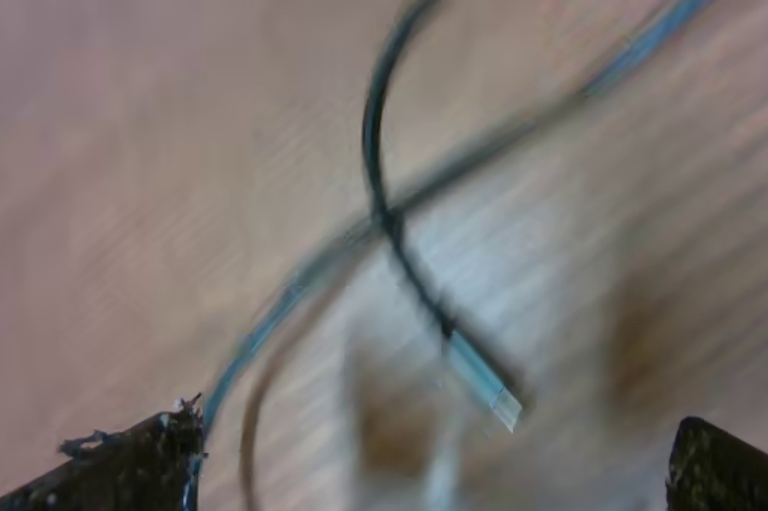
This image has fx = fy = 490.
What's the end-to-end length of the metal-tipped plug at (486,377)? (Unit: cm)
3.0 cm.

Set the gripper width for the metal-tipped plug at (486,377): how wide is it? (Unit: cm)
Just about 1.1 cm.

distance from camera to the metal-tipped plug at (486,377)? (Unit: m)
0.142 m, roughly.

